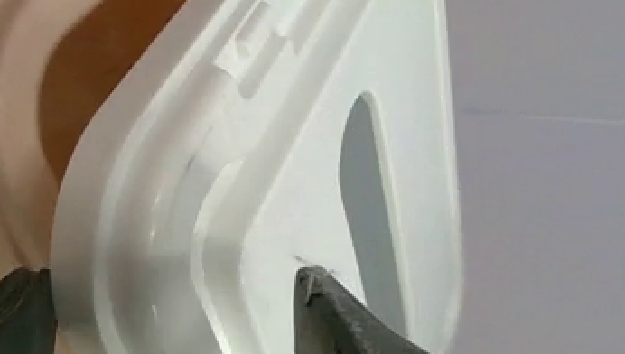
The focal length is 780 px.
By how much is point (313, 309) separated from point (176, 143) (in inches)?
1.47

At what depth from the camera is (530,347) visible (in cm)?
77.9

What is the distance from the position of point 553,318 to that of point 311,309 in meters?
0.70

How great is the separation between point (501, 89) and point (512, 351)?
255 mm

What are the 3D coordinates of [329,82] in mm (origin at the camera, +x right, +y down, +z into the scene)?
(3, -22, 184)

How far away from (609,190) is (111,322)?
2.426 feet

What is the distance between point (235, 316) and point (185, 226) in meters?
0.02

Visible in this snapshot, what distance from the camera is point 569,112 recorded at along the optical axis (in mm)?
812

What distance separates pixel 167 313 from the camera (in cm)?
13.4

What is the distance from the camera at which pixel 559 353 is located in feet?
2.52

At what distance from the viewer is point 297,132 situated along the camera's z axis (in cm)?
16.6

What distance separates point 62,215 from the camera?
12.8 cm

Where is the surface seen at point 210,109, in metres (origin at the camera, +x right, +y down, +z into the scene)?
(-0.019, -0.012, 0.141)

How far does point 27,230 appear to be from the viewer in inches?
6.02

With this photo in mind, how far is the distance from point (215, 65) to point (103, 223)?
0.04 m

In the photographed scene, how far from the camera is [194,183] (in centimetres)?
13.7

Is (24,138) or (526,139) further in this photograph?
(526,139)

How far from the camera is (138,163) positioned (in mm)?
129

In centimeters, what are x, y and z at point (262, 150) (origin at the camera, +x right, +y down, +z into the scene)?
(-1.1, -0.5, 15.8)
